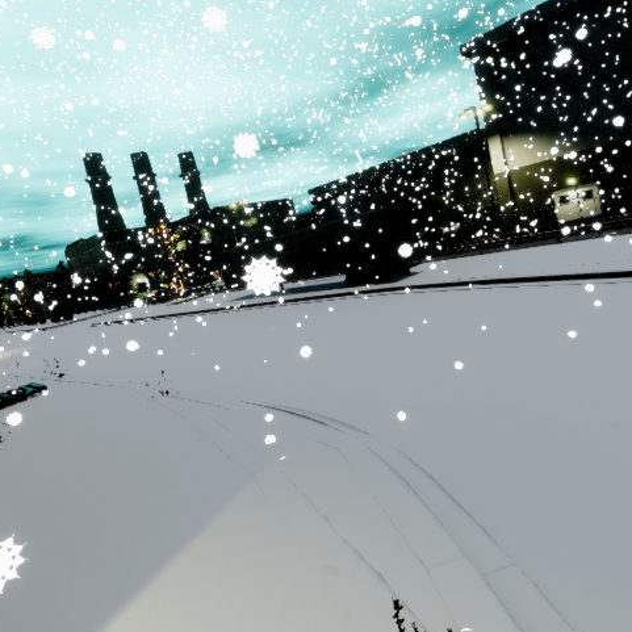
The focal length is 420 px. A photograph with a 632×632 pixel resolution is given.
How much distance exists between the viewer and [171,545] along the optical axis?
4.59 metres

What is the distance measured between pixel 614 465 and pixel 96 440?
8.35 m

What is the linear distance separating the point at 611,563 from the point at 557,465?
1336 millimetres

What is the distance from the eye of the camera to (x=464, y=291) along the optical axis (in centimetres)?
1550

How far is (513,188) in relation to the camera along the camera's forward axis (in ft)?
111

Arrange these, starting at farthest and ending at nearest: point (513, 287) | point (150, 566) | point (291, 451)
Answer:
point (513, 287) > point (291, 451) > point (150, 566)

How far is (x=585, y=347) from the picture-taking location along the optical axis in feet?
25.0

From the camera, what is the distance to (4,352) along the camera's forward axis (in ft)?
120

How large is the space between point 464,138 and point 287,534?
4791cm

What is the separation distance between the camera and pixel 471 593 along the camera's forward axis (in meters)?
3.13

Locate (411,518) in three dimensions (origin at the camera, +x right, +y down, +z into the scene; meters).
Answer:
(0.89, 1.85, 4.00)

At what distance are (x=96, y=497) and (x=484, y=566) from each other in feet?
16.7

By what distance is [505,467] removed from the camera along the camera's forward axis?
4.88 metres

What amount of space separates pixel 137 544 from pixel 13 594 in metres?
1.16

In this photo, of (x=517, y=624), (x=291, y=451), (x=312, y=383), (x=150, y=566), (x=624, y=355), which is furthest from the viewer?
(x=312, y=383)

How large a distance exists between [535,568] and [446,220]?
3139cm

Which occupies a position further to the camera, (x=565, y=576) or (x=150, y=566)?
(x=150, y=566)

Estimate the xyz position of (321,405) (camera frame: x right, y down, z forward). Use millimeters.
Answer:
(113, 1653, 8041)

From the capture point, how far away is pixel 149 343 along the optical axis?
21618 millimetres

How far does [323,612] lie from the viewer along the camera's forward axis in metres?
3.32

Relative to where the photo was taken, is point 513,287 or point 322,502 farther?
point 513,287

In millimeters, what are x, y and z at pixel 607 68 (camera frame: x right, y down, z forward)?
(20268, -17137, 27369)

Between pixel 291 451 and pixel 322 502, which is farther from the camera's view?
pixel 291 451
